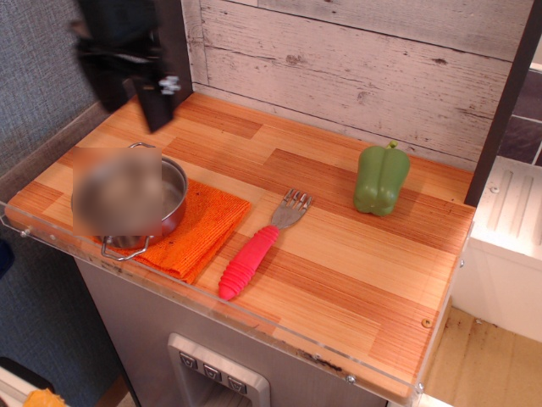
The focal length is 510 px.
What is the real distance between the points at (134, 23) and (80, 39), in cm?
6.2
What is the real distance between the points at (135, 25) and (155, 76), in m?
0.040
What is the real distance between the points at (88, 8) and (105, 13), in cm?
1.5
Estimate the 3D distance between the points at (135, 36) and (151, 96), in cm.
4.5
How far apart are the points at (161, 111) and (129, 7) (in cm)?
7.5
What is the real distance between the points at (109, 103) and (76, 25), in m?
0.063
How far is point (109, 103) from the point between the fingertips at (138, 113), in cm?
2.8
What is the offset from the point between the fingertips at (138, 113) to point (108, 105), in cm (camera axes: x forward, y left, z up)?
0.8, 2.6, 0.8
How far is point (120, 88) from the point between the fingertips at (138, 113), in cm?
3.0
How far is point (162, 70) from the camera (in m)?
0.353
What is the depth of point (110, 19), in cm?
34.5
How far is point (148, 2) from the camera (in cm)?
36.4
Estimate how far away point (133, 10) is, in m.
0.356
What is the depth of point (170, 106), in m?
0.392
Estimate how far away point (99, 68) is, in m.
0.399
